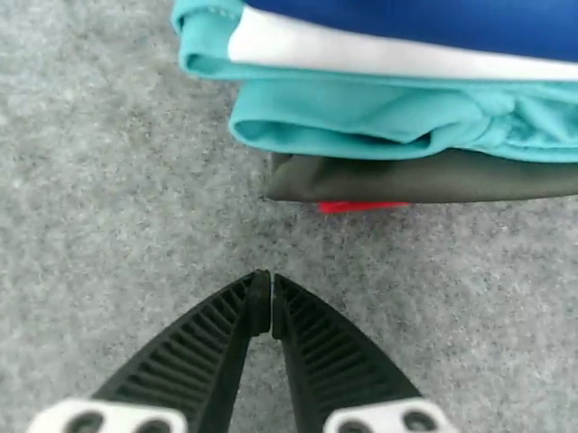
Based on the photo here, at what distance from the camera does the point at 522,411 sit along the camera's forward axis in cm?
13.8

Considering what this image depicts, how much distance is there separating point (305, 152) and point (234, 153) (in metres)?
0.04

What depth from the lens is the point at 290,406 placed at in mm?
133

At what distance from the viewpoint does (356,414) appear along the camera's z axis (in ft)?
0.24

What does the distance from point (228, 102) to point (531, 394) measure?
144 millimetres

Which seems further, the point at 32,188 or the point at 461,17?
the point at 32,188

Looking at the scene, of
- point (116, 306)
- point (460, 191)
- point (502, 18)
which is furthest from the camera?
point (116, 306)

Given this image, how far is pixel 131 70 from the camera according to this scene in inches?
5.54

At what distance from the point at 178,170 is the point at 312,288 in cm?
6.1

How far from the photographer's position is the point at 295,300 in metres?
0.12

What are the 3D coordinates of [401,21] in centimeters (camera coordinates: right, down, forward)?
(1.9, -3.5, 7.4)

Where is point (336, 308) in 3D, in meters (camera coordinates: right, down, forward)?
(0.013, 0.031, 0.138)

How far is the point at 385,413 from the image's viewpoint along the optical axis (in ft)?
0.24

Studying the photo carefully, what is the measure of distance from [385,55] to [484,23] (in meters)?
0.02

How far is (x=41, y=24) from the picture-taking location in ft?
0.46

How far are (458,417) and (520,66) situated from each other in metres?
0.11

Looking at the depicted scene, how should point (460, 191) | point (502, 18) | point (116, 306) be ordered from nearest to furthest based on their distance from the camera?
1. point (502, 18)
2. point (460, 191)
3. point (116, 306)

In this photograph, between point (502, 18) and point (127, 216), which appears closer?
point (502, 18)

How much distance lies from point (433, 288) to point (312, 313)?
5.1 cm

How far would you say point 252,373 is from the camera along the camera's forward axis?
0.13 m

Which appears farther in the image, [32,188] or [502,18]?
[32,188]

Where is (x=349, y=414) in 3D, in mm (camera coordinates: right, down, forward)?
(9, 36, 74)

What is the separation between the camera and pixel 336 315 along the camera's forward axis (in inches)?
4.31
